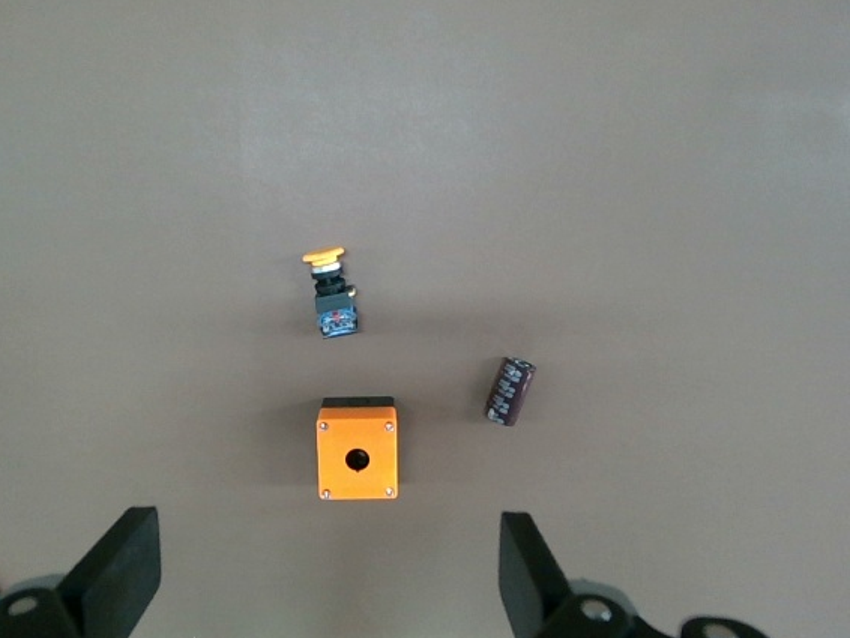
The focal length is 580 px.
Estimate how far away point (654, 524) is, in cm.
60.4
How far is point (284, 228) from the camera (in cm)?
54.6
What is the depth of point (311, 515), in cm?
60.2
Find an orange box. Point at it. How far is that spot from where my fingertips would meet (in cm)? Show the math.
Where the fingertips would meet: at (334, 526), depth ~ 16.4 cm
Orange box: at (358, 428), depth ~ 52.0 cm
Ahead = object depth - fingertip depth = 52.0 - 16.4 = 35.6 cm
Right of the fingertips ~ -0.3 cm
Down from the fingertips ~ 4.2 cm
Distance = sqrt(ahead**2 + right**2 + down**2) = sqrt(35.6**2 + (-0.3)**2 + 4.2**2) = 35.8 cm
